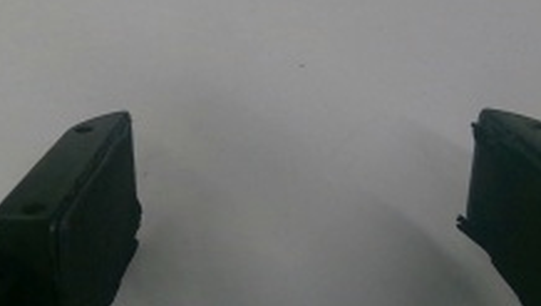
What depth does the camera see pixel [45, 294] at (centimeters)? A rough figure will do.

6

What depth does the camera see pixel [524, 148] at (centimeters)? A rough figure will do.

8

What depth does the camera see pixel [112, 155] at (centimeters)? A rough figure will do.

8

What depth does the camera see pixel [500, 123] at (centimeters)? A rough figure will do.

9

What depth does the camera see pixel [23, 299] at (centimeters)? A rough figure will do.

6

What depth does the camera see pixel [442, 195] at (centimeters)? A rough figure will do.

12

